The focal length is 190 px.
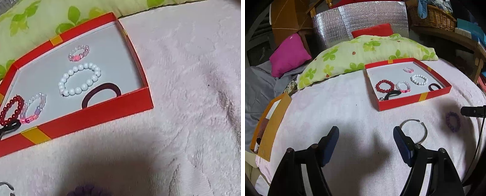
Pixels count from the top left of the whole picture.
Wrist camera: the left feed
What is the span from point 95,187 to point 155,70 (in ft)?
0.549

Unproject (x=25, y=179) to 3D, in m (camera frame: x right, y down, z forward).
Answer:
(-0.110, 0.092, 0.184)

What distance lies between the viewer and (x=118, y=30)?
359mm

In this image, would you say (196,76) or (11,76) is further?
(11,76)

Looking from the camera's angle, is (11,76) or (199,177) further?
(11,76)

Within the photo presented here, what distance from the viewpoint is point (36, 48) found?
0.401m

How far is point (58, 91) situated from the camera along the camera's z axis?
27.8cm

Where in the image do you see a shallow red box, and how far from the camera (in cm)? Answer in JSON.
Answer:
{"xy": [101, 119], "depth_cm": 20.1}

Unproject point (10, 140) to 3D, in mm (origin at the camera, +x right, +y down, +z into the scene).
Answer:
(-137, 48, 201)

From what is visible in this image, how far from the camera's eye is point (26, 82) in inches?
13.65

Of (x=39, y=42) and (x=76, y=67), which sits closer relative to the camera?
(x=76, y=67)

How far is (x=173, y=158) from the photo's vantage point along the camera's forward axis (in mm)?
155

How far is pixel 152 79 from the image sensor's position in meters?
0.237

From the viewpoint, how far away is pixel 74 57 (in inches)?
13.11

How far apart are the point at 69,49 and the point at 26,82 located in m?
0.110

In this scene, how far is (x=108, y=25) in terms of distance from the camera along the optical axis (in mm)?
389

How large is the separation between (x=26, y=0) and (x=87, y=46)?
38.4 cm

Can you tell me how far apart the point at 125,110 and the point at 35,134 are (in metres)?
0.109

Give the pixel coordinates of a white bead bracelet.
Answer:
[80,79]
